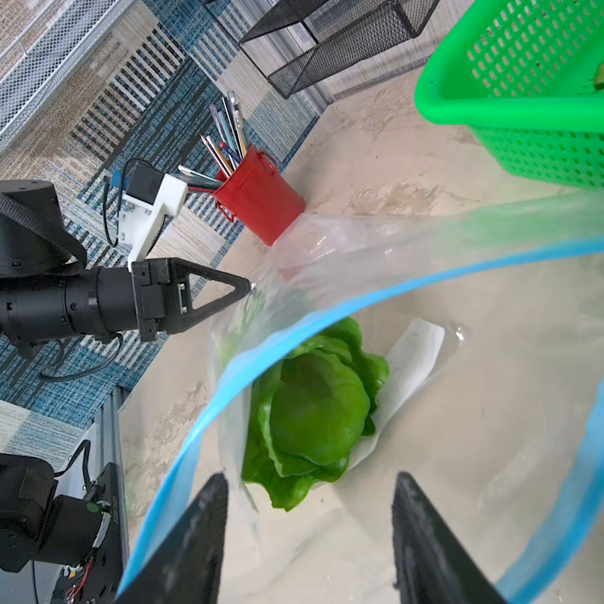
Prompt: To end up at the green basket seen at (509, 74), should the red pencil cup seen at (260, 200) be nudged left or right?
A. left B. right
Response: B.

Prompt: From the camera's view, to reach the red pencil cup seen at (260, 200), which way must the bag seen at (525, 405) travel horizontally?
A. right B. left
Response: B.

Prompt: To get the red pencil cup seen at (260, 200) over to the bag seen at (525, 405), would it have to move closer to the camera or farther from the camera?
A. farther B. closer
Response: B.

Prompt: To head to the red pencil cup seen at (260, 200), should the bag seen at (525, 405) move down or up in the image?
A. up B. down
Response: A.

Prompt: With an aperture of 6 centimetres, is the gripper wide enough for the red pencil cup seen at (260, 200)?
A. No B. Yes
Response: A.

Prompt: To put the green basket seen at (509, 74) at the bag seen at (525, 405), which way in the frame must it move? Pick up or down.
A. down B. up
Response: A.

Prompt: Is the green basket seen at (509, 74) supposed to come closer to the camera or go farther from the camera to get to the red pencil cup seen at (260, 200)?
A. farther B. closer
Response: A.

